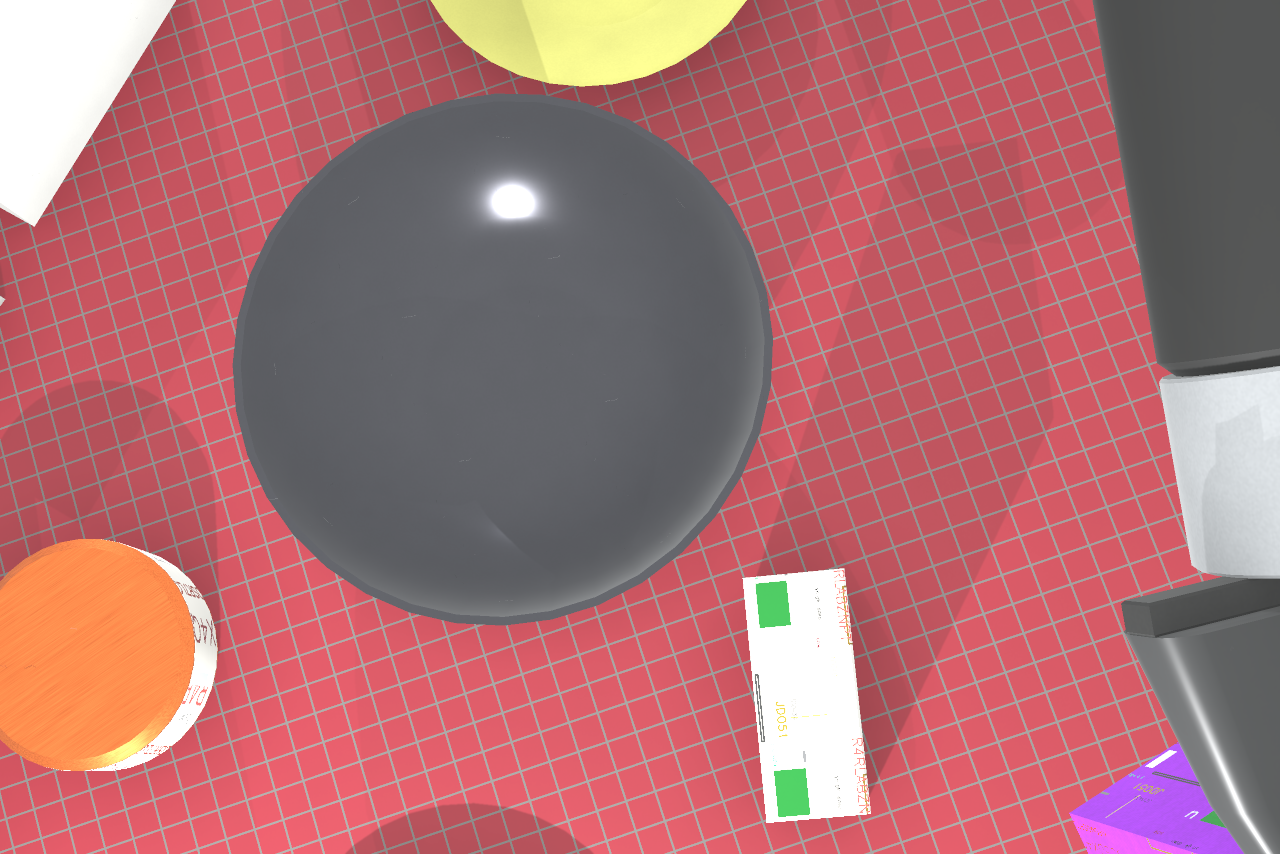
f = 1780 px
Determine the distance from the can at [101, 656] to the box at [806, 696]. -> 10.2 inches
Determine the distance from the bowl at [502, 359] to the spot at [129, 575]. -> 6.3 inches
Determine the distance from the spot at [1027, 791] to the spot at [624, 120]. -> 11.2 inches
